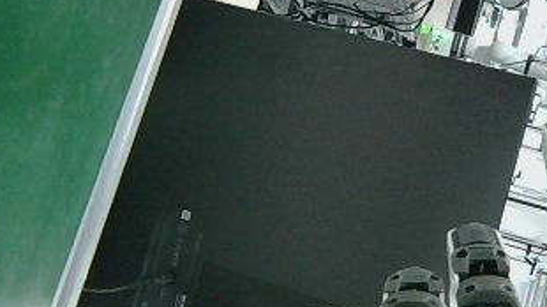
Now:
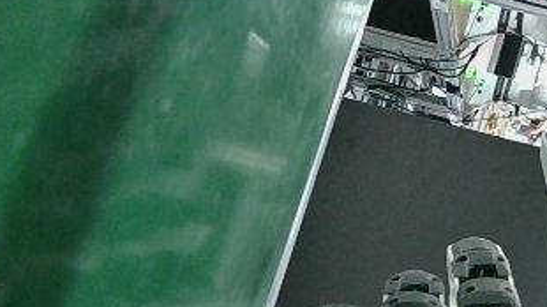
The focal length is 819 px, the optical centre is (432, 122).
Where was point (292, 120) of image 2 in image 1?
out of view
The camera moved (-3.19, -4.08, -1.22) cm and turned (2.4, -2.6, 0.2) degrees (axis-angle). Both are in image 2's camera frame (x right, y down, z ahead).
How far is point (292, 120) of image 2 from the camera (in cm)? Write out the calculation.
Same point in image 1: out of view, so can't triangulate
Estimated depth ≈ 22.5 cm
